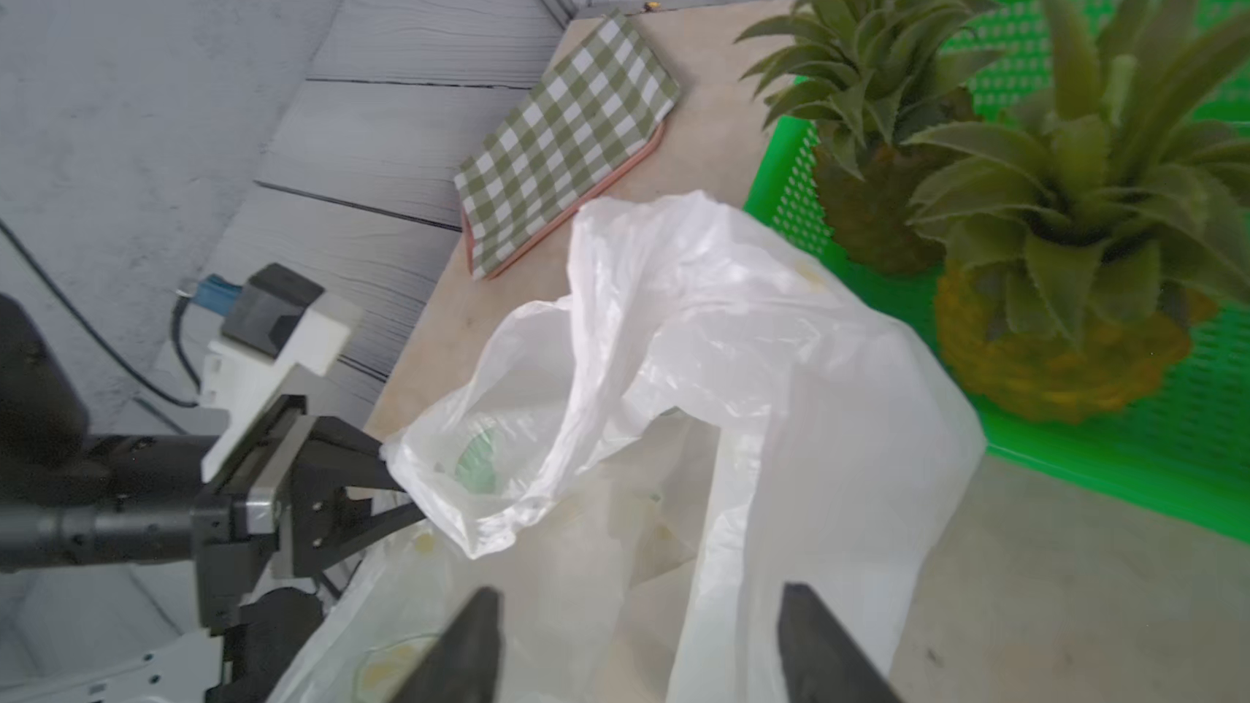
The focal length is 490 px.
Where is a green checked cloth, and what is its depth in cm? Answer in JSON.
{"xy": [604, 98], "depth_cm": 59.1}
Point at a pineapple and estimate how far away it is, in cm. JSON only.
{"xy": [1086, 213], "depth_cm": 15.5}
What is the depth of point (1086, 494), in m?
0.264
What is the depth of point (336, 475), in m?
0.244
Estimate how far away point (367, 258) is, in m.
0.653
